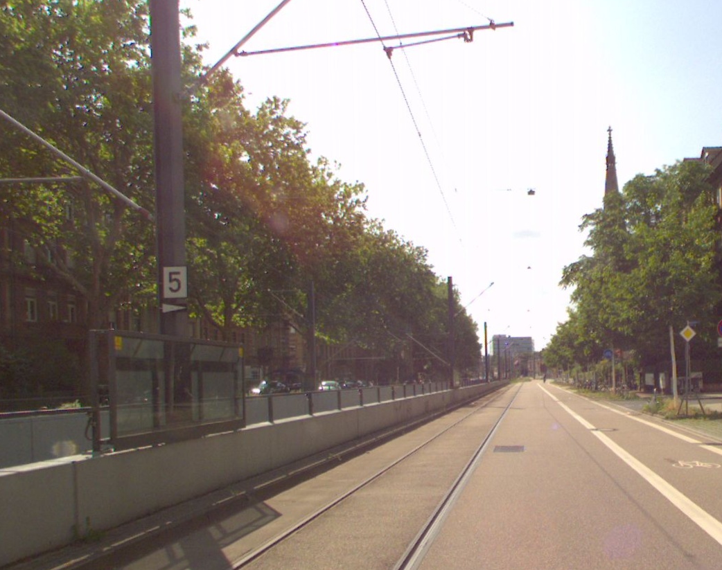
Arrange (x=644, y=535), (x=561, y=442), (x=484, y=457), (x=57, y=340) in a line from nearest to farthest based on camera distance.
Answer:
(x=644, y=535)
(x=484, y=457)
(x=561, y=442)
(x=57, y=340)

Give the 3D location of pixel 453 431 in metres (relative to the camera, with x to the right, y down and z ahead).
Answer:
(2.67, 4.05, 18.65)

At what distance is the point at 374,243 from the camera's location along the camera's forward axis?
8007 centimetres

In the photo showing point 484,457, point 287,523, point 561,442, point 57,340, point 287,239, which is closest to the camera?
point 287,523

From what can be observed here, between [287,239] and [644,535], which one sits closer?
[644,535]

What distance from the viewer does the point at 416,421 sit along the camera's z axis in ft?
71.1

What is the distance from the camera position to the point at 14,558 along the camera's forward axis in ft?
19.3

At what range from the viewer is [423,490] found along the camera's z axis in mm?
8751

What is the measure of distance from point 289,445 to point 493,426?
1002 centimetres

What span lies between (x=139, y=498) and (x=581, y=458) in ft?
24.2

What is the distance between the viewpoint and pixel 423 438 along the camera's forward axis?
55.7 ft

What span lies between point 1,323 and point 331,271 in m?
23.1

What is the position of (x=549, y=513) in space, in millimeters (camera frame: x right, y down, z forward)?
(2058, 2451, 6886)

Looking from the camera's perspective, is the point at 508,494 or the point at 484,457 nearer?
the point at 508,494

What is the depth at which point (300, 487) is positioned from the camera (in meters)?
9.84

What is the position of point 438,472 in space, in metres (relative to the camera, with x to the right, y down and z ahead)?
(1.27, 2.94, 10.50)

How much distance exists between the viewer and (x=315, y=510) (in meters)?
7.98

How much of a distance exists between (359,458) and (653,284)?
14.1 meters

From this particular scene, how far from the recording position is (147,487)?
761 centimetres

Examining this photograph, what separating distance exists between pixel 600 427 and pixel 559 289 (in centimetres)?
3446

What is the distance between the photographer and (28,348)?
161 feet

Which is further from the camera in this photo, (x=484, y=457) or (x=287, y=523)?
(x=484, y=457)

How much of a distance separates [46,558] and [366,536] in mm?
2581
